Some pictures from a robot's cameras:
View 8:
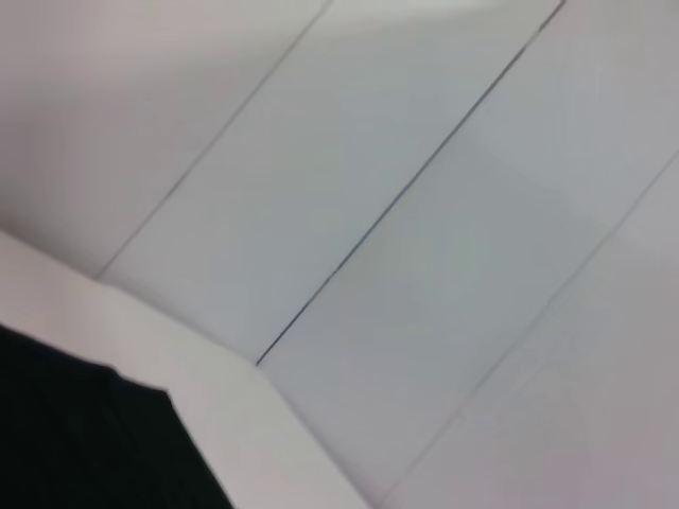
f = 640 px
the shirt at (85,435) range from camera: 58.2 cm
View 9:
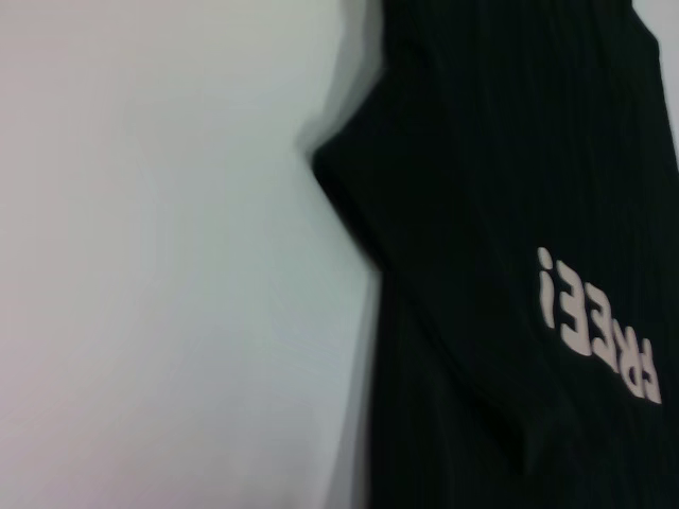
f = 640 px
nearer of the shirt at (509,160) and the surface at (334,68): the surface at (334,68)
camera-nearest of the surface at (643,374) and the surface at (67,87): the surface at (67,87)
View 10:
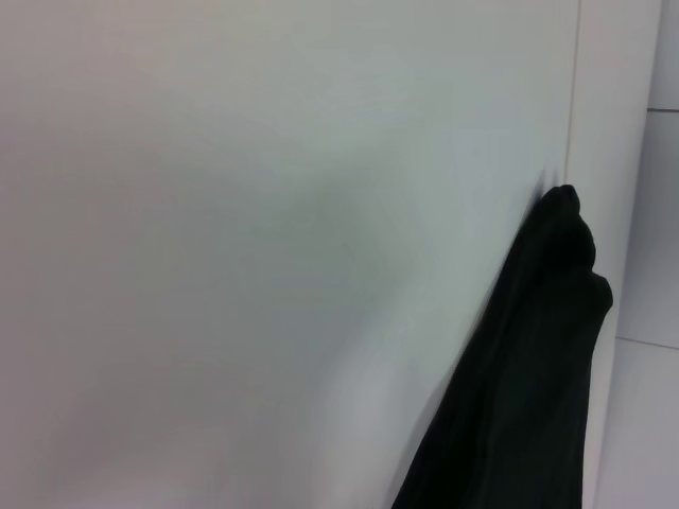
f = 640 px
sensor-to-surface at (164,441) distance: 9.6 cm
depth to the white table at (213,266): 10.0 cm
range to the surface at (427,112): 17.2 cm
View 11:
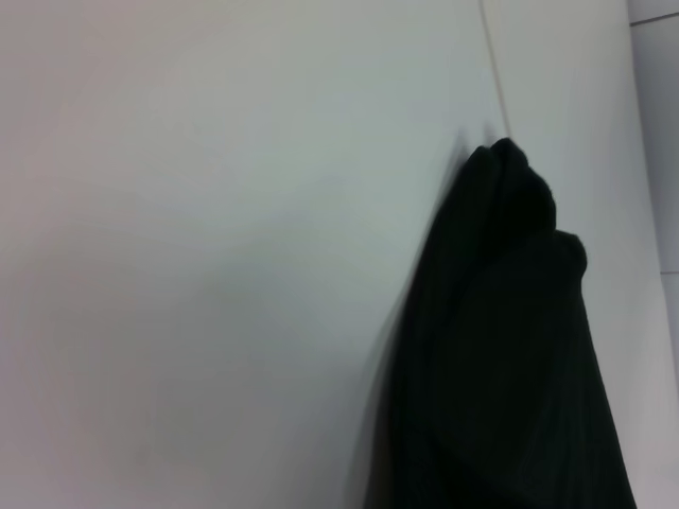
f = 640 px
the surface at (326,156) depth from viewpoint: 17.8 cm
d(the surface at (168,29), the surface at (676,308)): 103.4 cm
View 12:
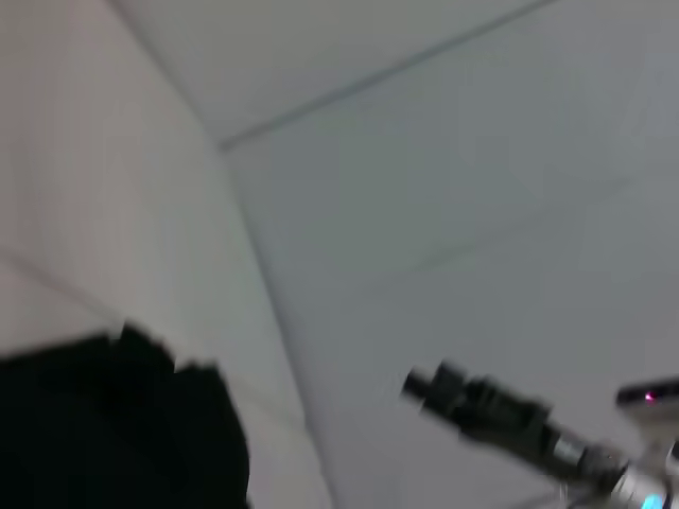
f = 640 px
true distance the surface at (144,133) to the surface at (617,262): 69.9 cm
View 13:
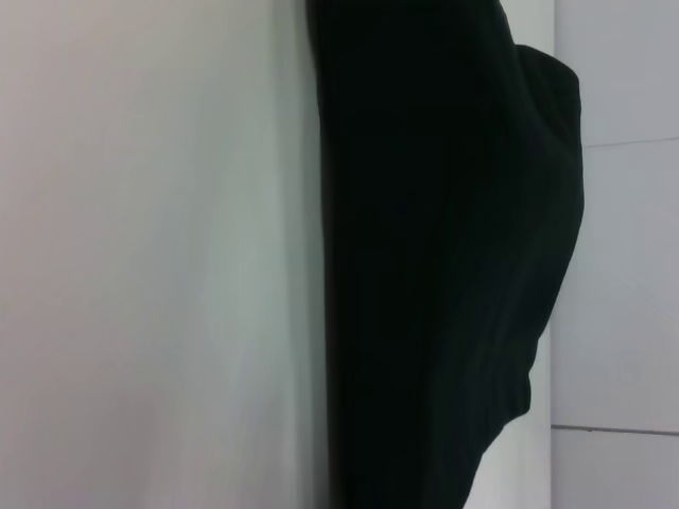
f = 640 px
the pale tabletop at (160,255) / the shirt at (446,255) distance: 9.6 cm
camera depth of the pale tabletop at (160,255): 13.2 cm
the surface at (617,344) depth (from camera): 80.9 cm
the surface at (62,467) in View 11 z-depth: 10.2 cm
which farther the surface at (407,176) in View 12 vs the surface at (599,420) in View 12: the surface at (407,176) in View 12
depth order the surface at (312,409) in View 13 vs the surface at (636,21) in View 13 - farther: the surface at (636,21) in View 13
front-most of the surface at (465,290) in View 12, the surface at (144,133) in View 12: the surface at (144,133) in View 12
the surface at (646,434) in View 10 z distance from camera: 110.1 cm
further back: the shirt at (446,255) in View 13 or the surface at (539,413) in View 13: the surface at (539,413) in View 13
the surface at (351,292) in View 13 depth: 20.4 cm
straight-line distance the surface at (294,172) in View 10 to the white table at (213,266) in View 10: 2.6 cm
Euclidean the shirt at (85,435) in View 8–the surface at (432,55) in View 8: 94.0 cm
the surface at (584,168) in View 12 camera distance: 104.4 cm
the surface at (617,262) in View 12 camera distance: 96.9 cm
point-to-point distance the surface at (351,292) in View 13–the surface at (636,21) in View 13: 91.8 cm
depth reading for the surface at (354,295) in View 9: 23.9 cm
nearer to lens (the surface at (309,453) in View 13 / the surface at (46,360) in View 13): the surface at (46,360) in View 13
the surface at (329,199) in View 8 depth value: 124.3 cm
